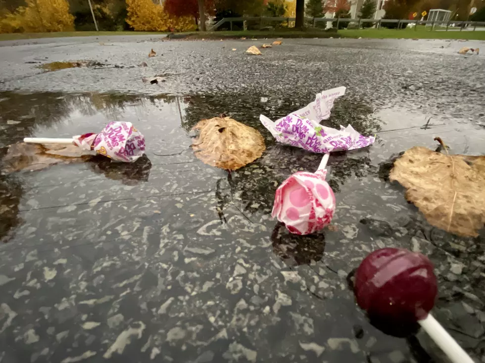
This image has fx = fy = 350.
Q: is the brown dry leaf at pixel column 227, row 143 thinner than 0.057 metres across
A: yes
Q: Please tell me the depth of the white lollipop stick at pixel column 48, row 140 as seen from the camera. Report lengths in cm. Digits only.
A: 17.7
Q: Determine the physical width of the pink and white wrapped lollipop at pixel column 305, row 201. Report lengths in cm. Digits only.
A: 2.1
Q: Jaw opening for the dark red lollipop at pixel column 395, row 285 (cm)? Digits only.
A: 2.0
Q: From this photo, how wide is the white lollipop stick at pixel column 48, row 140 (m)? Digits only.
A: 0.003
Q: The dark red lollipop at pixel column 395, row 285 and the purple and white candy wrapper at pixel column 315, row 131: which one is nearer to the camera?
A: dark red lollipop
